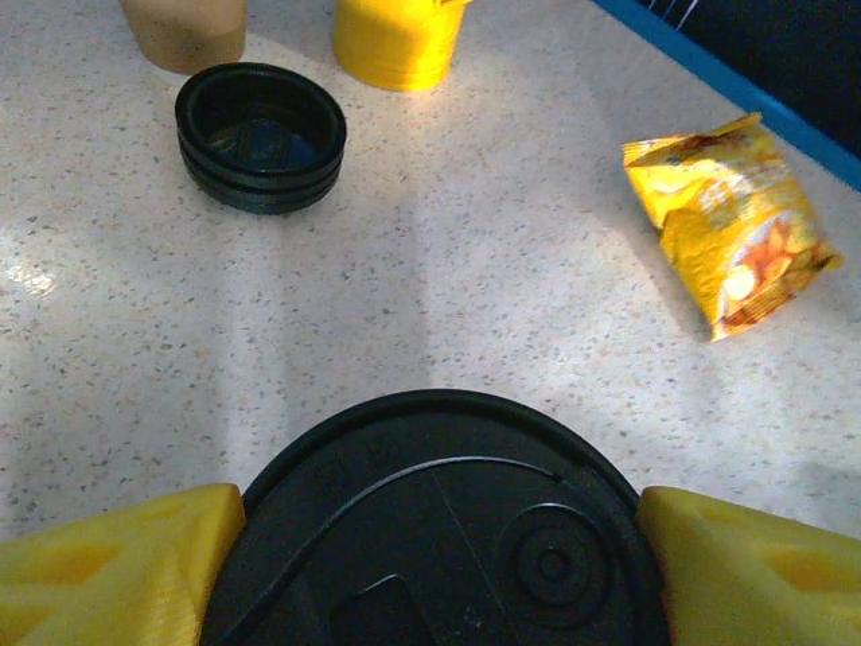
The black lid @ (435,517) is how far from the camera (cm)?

Roughly 8.4 cm.

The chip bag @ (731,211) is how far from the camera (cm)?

Roughly 31.5 cm.

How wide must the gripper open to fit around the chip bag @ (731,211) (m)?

Roughly 0.097 m.

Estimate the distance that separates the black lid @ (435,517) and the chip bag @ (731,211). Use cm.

Roughly 31.0 cm.

